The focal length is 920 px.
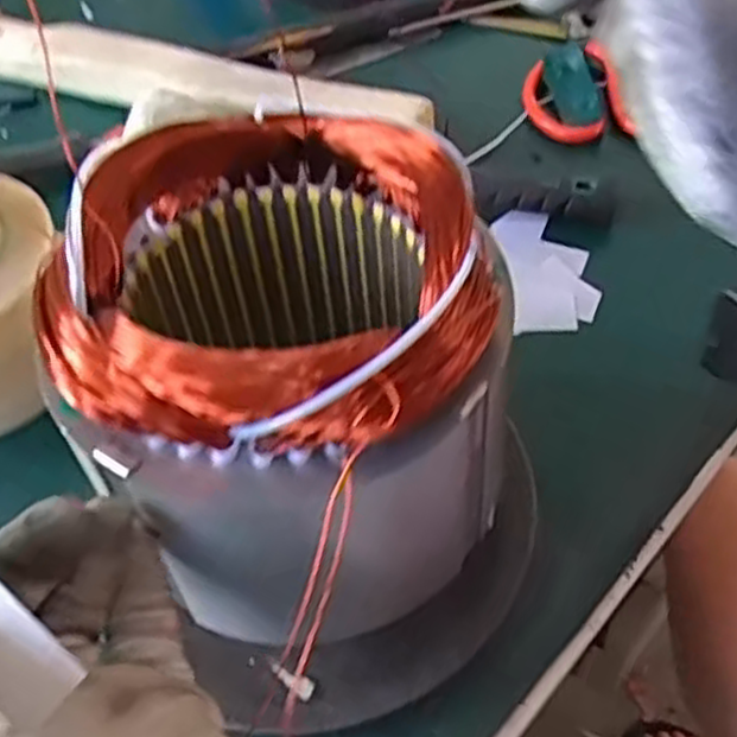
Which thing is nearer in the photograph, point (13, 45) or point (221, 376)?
point (221, 376)

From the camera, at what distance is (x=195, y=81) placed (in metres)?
0.58

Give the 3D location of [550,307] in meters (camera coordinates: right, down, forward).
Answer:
(0.097, -0.032, 0.483)

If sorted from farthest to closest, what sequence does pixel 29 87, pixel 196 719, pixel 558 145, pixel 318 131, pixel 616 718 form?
pixel 616 718 > pixel 29 87 > pixel 558 145 > pixel 318 131 > pixel 196 719

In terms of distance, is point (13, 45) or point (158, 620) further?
point (13, 45)

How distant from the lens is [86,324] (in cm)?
27.4

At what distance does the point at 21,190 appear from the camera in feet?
1.44

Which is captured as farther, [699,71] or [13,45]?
[13,45]

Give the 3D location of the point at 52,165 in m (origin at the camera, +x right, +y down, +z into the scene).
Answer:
(-0.191, -0.124, 0.571)

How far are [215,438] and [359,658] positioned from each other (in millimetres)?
147

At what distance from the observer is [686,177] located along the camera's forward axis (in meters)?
0.29

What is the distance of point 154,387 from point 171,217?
104mm

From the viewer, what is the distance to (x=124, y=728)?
0.787 ft

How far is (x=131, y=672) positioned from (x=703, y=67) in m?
0.23

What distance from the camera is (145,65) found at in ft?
1.97

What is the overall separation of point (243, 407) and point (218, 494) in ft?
0.13

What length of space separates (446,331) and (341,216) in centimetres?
10.2

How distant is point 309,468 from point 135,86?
1.348 ft

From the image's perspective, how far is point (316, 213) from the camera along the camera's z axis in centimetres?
34.8

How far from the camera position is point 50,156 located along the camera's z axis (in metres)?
0.57

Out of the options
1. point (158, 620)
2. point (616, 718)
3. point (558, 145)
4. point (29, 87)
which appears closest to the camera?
point (158, 620)

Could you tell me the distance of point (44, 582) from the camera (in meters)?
0.27

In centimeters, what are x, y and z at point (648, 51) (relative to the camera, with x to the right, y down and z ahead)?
(8.1, -9.2, 25.9)
